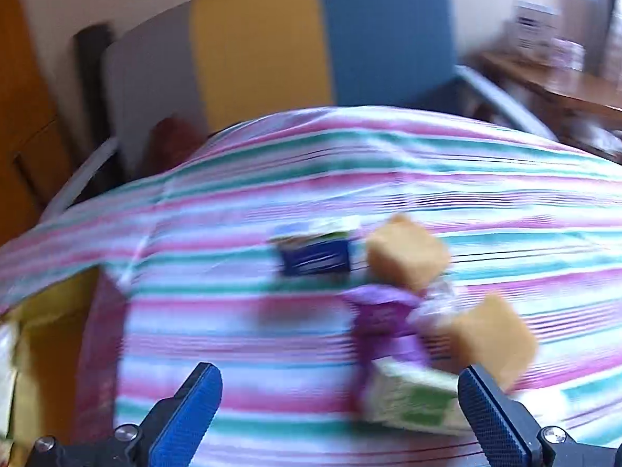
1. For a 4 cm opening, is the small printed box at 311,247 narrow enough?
Nope.
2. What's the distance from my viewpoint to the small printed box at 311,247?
Depth: 28.5 cm.
